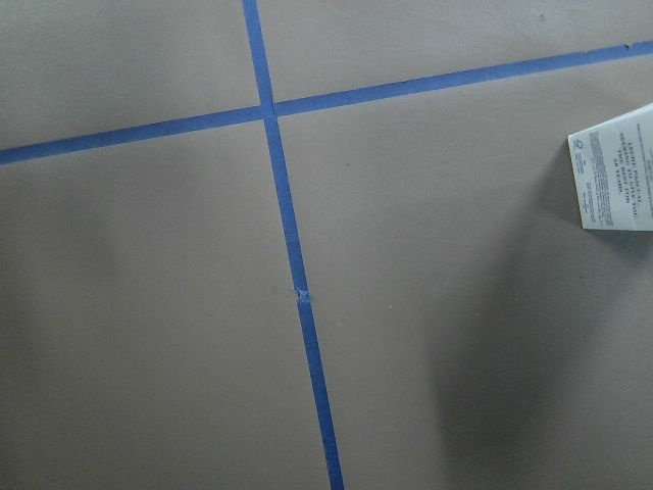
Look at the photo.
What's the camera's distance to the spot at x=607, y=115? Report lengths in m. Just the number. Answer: 0.348
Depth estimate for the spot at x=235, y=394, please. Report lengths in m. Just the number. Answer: 0.351
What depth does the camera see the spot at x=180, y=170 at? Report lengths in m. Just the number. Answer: 0.339
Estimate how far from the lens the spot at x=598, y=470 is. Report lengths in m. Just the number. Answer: 0.366
